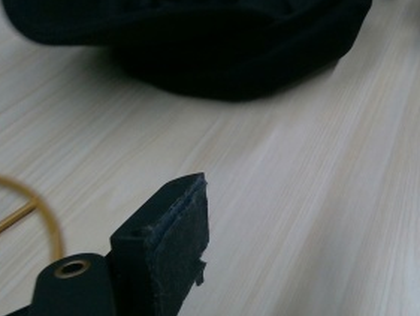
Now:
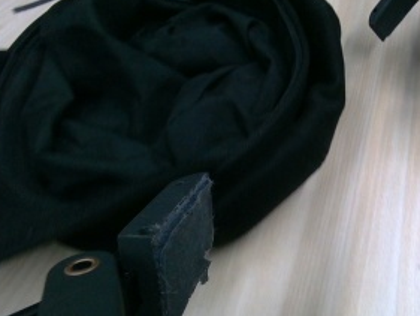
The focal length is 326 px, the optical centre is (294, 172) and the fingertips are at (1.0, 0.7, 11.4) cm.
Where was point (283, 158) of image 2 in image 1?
[320, 27]
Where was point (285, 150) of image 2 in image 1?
[322, 23]
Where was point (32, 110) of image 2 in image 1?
out of view
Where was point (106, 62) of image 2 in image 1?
out of view
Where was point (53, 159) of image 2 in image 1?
[145, 9]
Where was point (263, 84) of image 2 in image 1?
out of view
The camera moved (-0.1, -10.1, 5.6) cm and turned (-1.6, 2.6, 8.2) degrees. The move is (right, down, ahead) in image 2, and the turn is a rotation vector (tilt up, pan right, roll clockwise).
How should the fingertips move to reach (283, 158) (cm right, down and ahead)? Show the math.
Match in image 1: (320, 27)
Lens distortion: small
With the camera's turn undone = (320, 27) rotated by (1.6, -2.6, -8.2) degrees = (284, 15)
Shift in y = 15 - 158 = -143 px
Pixels from centre = 15 - 172 = -157 px
Depth = (focal length · move down - pixels from centre · move ahead) / shift = (326 · (-10.1) - (-157) · 5.6) / (-143) = (-3292.6 - (-879.2)) / (-143) = -2413.4 / (-143) = 16.9 cm
Right of the camera = (x - centre x) · depth / focal length = (283 - 294) · 16.9 / 326 = -0.6 cm
Down from the camera = (y - centre y) · depth / focal length = (158 - 172) · 16.9 / 326 = -0.7 cm
Offset = (right, down, depth) - fingertips = (-0.6, -0.7, 16.9) - (1.0, 0.7, 11.4) = (-1.6, -1.4, 5.5) cm
Between the fingers? no
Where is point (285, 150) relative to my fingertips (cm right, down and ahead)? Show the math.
Match in image 1: (322, 23)
Lens distortion: small
With the camera's turn undone = (322, 23) rotated by (1.6, -2.6, -8.2) degrees = (285, 11)
Shift in y = 11 - 150 = -139 px
Pixels from centre = 11 - 172 = -161 px
Depth = (focal length · move down - pixels from centre · move ahead) / shift = (326 · (-10.1) - (-161) · 5.6) / (-139) = (-3292.6 - (-901.6)) / (-139) = -2391 / (-139) = 17.2 cm
Right of the camera = (x - centre x) · depth / focal length = (285 - 294) · 17.2 / 326 = -0.5 cm
Down from the camera = (y - centre y) · depth / focal length = (150 - 172) · 17.2 / 326 = -1.2 cm
Offset = (right, down, depth) - fingertips = (-0.5, -1.2, 17.2) - (1.0, 0.7, 11.4) = (-1.5, -1.9, 5.8) cm
Between the fingers? no
